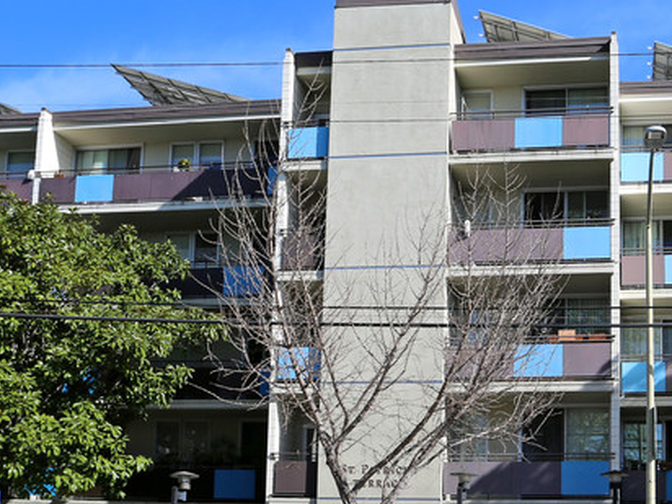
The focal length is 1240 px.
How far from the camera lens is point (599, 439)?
31.1m

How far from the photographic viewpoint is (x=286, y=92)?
3346cm

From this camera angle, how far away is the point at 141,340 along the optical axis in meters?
28.7

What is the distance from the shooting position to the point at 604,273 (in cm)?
3058

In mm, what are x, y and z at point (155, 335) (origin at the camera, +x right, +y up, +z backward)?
(-4092, -1914, -29428)

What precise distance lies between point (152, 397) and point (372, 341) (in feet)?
17.7

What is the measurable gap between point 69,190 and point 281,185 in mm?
7813

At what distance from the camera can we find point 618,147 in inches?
1249

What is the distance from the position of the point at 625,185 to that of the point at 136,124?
47.5ft

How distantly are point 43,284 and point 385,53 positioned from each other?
1065cm

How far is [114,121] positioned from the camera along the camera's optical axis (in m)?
37.6

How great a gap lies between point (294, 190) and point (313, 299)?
3323 mm

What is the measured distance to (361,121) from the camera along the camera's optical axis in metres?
32.7

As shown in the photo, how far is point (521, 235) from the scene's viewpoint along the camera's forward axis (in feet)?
98.8

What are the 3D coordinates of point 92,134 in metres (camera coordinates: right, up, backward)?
(-7.26, 3.55, -38.78)

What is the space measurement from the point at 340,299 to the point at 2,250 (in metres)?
8.11

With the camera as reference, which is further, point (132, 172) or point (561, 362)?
point (132, 172)

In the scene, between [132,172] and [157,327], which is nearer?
[157,327]

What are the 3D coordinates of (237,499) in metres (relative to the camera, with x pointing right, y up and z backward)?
(-2.57, -6.58, -33.63)

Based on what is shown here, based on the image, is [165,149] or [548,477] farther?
[165,149]

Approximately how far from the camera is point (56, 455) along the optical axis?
27117mm
